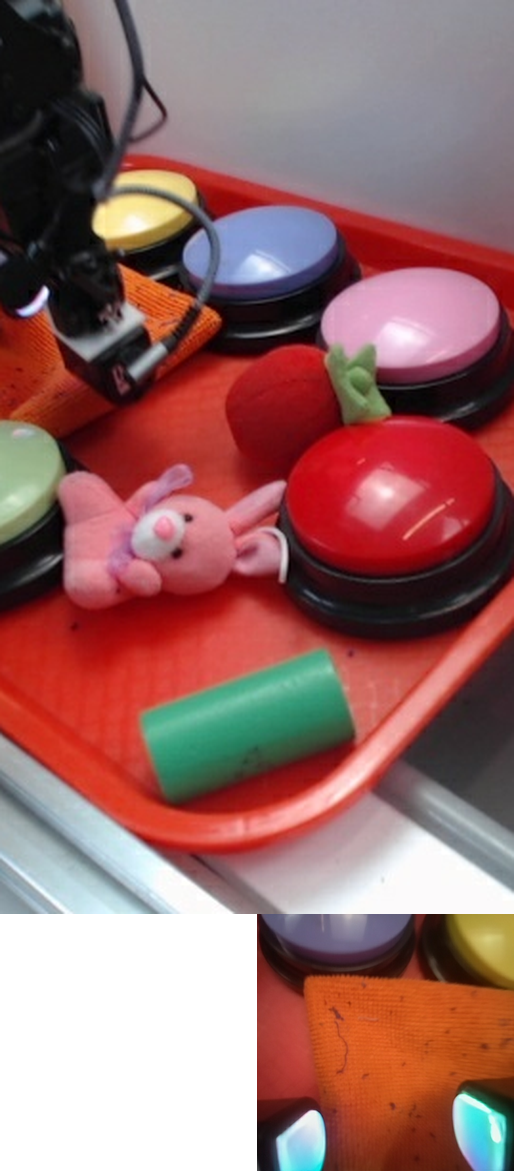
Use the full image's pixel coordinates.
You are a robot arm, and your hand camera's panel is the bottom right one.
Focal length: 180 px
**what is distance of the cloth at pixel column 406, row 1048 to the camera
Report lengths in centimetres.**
Approx. 8.4 centimetres

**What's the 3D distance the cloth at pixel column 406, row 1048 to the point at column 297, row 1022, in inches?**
Approx. 2.3 inches

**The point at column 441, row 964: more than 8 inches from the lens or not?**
No

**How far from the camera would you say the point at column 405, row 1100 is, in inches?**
Approx. 3.2 inches

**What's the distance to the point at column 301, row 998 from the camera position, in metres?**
Approx. 0.098 metres

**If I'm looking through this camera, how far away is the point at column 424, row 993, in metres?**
Approx. 0.080 metres

